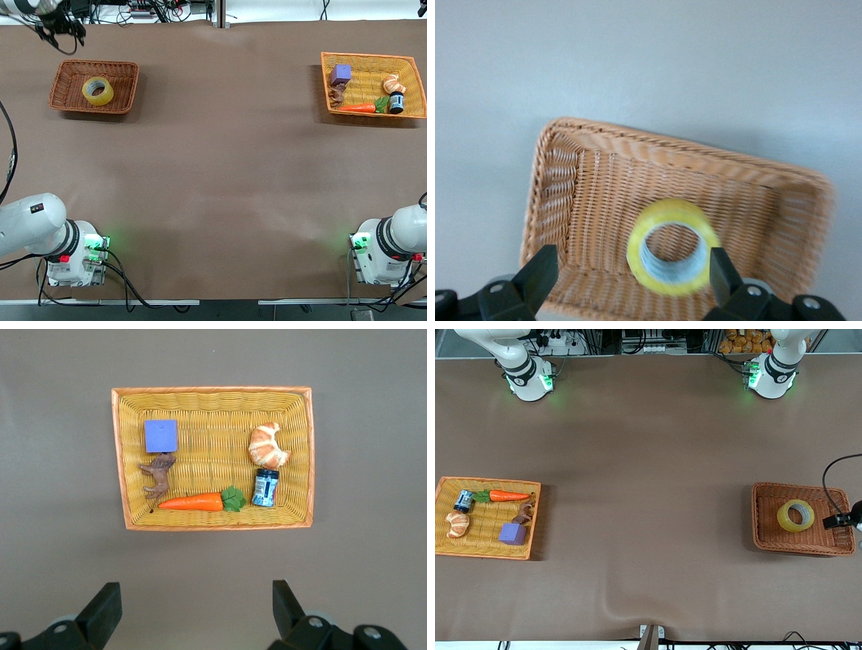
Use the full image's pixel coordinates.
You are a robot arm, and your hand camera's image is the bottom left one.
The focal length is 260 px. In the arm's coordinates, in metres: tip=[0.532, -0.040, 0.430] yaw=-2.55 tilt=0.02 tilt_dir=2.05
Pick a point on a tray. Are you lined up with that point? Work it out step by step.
Tray: pixel (213, 524)
Going straight down, the gripper lands at: (208, 493)
Error right in the image: about 0.011 m
Error up in the image: about -0.061 m
Image right, in the arm's axes = (cos(yaw), sin(yaw)) = (cos(-2.55), sin(-2.55)) = (-0.830, -0.558)
Image up, in the arm's axes = (-sin(yaw), cos(yaw)) = (0.558, -0.830)
Move = error right * image right + error up * image up = 0.011 * (-0.830, -0.558) + (-0.061) * (0.558, -0.830) = (-0.043, 0.044) m
New position = tip + move = (0.532, -0.040) + (-0.043, 0.044) = (0.489, 0.004) m
Length of the move = sqrt((-0.043)^2 + 0.044^2) = 0.062 m
Lined up (within 0.02 m)? 0.062 >= 0.02, so no
